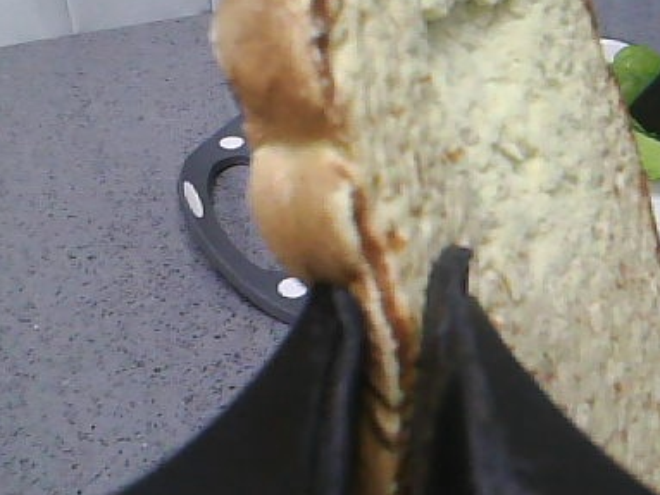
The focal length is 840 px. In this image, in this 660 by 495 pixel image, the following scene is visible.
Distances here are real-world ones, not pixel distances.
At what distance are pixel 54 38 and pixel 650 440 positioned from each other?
63.9 cm

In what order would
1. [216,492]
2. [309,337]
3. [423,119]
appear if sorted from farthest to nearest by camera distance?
[423,119] → [309,337] → [216,492]

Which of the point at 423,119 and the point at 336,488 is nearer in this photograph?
the point at 336,488

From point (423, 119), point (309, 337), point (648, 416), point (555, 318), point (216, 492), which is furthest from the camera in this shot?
point (648, 416)

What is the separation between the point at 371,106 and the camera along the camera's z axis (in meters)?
0.117

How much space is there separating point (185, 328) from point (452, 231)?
0.317 meters

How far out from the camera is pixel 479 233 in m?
0.138

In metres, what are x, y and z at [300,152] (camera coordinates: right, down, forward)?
(-0.004, -0.013, 0.116)

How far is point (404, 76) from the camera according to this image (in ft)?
0.408

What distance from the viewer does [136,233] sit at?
49.2cm

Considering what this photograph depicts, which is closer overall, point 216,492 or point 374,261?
point 216,492

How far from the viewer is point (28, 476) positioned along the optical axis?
0.372 m

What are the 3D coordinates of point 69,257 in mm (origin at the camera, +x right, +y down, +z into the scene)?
(-141, 5, 480)

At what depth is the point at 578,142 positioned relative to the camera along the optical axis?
16.4 cm

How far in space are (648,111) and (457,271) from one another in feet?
1.365

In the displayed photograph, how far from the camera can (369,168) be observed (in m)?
0.115

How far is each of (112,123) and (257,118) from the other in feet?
1.625

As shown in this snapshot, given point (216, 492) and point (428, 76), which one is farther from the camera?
point (428, 76)

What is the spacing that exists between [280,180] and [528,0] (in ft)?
0.228

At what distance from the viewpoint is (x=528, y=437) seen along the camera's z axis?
0.082 metres

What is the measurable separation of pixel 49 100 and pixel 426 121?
54.5cm

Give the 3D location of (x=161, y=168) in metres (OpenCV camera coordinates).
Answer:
(-0.106, -0.051, 0.544)

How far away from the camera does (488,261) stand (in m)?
0.139
